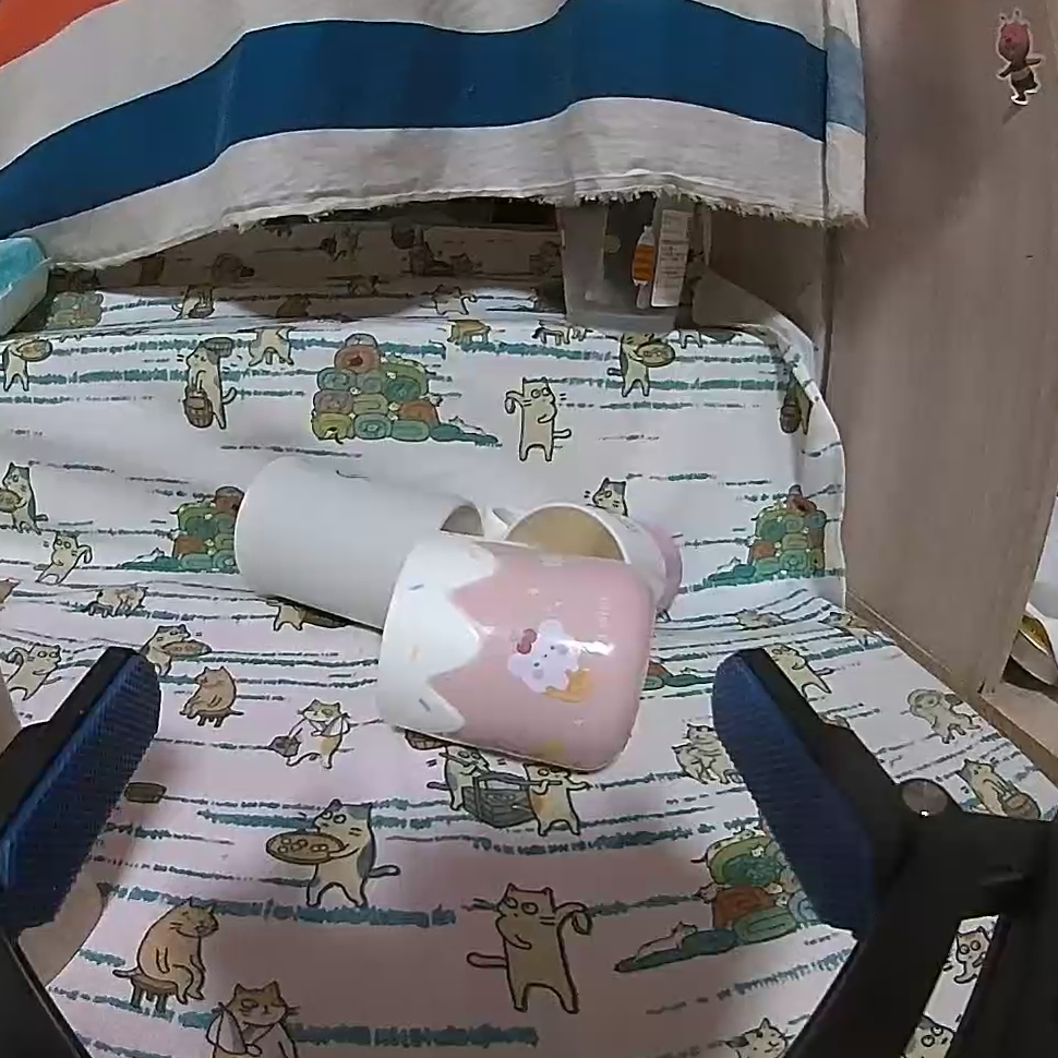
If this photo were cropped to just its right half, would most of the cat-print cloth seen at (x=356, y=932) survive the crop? no
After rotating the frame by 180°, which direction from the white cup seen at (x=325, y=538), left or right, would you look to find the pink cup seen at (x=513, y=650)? left
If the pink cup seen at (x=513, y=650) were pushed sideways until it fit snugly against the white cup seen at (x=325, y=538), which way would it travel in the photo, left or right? left
